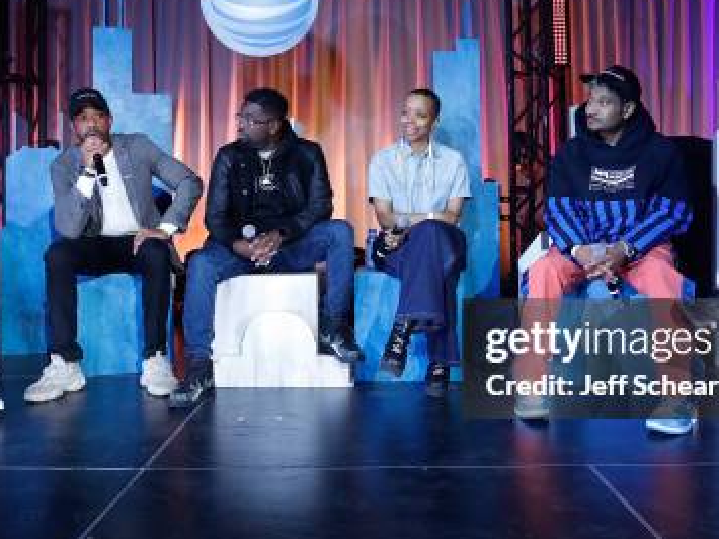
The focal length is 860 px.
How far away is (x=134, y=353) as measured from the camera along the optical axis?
365cm

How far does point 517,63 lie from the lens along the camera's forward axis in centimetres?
698

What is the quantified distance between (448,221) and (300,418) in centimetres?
111

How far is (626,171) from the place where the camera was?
2.76 meters

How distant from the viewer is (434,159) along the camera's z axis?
3581 millimetres

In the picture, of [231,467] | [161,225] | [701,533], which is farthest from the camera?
[161,225]

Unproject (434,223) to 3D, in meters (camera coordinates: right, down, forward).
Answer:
(0.28, -0.17, 3.18)

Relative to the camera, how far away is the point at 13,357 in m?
3.92

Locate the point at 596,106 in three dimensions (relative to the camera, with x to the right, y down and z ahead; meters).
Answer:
(0.76, -0.52, 2.76)

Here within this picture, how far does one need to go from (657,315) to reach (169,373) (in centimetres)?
168

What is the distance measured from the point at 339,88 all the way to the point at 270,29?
1480 millimetres

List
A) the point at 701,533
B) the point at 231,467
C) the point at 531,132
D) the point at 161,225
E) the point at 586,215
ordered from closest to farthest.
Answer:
the point at 701,533 < the point at 231,467 < the point at 586,215 < the point at 161,225 < the point at 531,132

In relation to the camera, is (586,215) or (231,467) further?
(586,215)

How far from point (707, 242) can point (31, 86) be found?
16.2 feet

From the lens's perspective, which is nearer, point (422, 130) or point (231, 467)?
point (231, 467)

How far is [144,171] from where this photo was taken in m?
3.53

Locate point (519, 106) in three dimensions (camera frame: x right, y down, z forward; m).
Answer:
(1.32, -1.34, 7.06)

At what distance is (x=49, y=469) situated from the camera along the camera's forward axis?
211 centimetres

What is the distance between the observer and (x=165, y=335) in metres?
3.26

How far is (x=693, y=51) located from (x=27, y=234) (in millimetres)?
5366

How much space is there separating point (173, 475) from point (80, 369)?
1.32 m

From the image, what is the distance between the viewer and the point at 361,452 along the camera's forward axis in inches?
88.1

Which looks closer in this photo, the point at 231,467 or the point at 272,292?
the point at 231,467
